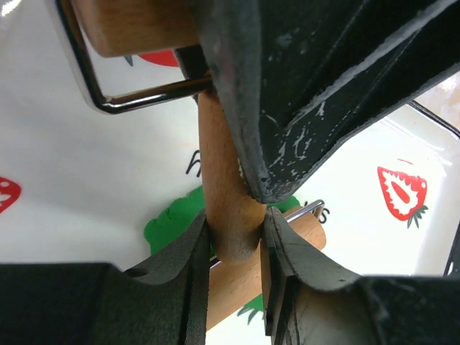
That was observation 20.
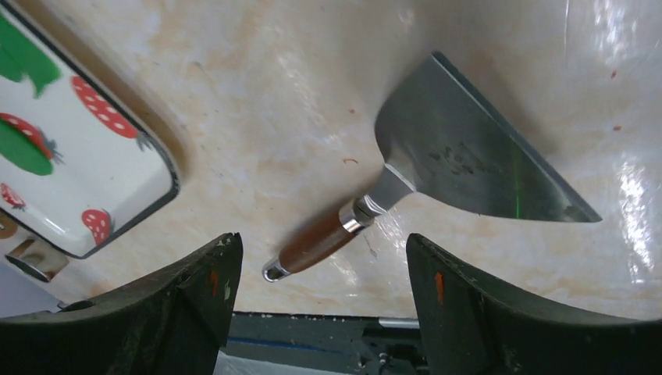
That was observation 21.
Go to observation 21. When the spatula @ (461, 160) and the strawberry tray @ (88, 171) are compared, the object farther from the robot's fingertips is the strawberry tray.
